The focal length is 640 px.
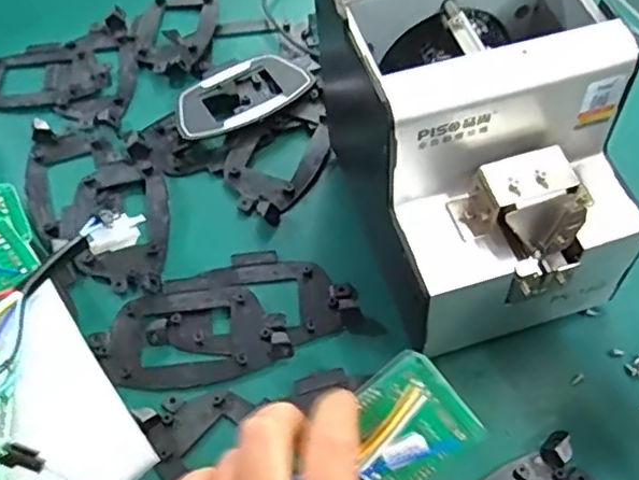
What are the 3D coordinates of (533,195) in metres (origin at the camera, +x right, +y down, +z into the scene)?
(0.103, -0.021, 0.308)

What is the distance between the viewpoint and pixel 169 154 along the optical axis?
48.3 cm

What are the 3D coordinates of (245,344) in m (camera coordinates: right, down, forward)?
(-0.044, 0.063, 0.385)

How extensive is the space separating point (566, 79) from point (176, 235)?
0.846 ft

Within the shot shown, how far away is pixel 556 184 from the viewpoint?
31.1 cm

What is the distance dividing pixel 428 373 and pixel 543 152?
12.8cm

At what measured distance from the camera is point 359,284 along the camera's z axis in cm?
40.7

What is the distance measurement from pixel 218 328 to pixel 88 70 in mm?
258

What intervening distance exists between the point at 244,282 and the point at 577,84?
223 millimetres

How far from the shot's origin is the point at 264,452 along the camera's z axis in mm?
241

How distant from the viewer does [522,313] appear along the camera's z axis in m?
0.358

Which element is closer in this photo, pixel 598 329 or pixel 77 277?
pixel 598 329

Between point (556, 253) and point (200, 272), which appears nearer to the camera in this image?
point (556, 253)

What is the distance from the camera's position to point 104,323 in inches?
15.91

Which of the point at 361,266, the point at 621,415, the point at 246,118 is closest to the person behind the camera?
the point at 621,415

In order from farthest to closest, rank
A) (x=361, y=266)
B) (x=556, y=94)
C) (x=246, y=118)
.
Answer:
(x=246, y=118) → (x=361, y=266) → (x=556, y=94)

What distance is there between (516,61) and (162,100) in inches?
11.99

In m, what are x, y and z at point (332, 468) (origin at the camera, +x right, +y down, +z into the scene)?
(0.005, 0.086, 0.234)

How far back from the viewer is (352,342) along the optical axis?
0.384m

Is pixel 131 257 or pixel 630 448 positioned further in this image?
pixel 131 257

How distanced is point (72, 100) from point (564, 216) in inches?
15.05

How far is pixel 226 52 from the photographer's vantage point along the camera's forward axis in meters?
0.546

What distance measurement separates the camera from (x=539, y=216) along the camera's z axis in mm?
310
